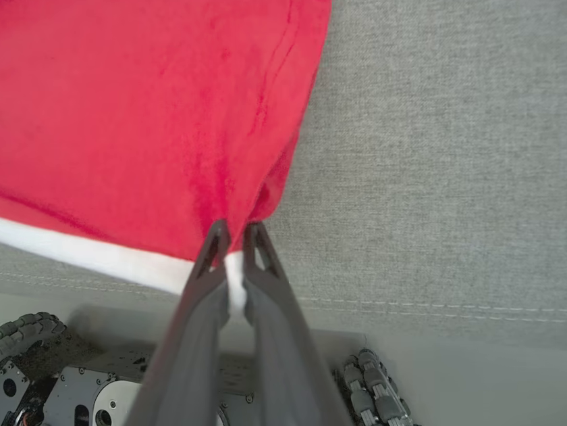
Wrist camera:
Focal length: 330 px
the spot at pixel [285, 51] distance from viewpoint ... 5.5 inches
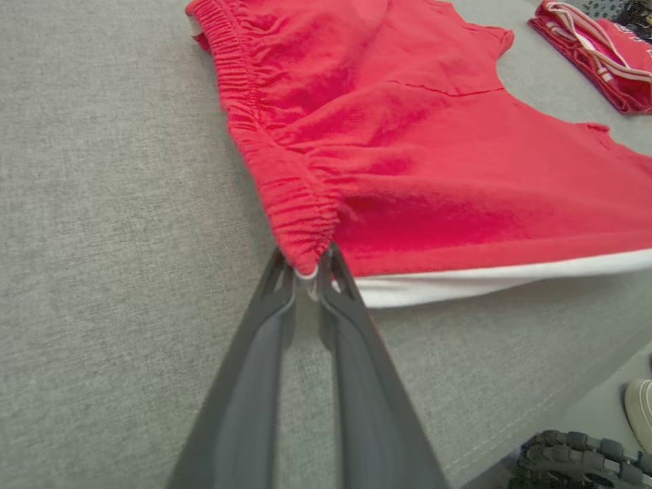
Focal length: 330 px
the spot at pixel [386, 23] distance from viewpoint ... 10.8 inches
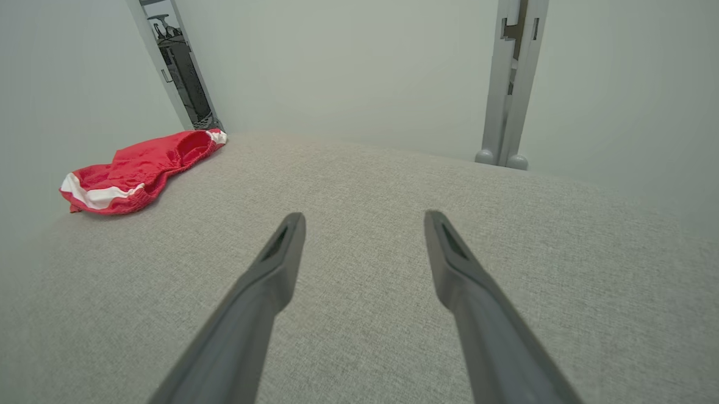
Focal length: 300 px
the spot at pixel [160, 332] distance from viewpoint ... 9.3 inches
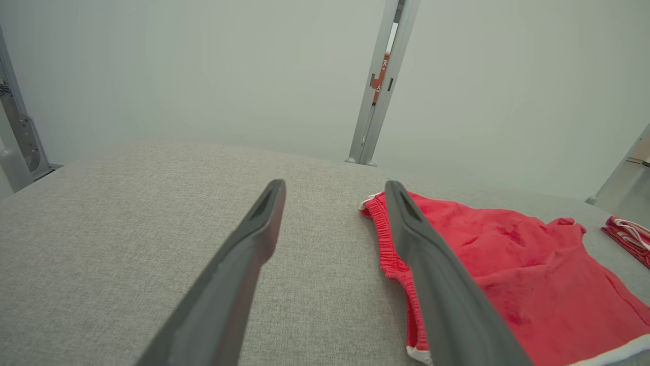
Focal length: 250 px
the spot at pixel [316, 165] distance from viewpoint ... 17.0 inches
